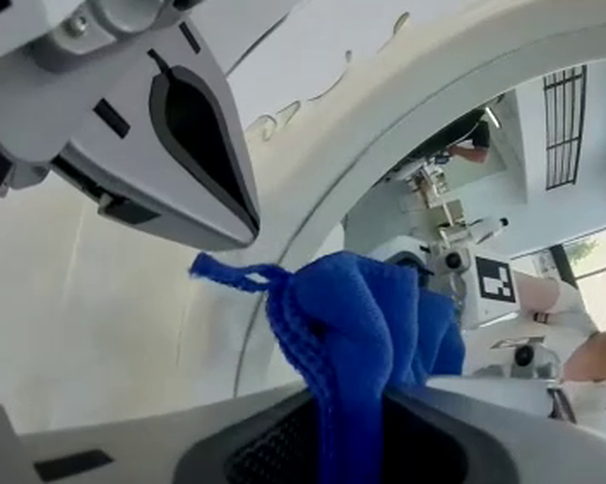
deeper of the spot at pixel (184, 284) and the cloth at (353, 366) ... spot at pixel (184, 284)
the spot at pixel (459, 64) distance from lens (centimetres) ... 13.3
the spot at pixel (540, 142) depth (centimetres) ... 342.6
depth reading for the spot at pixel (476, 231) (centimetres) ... 507.1
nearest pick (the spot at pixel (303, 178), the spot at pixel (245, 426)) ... spot at pixel (245, 426)
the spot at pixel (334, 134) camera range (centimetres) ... 18.1
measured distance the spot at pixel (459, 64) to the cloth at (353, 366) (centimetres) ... 19.1
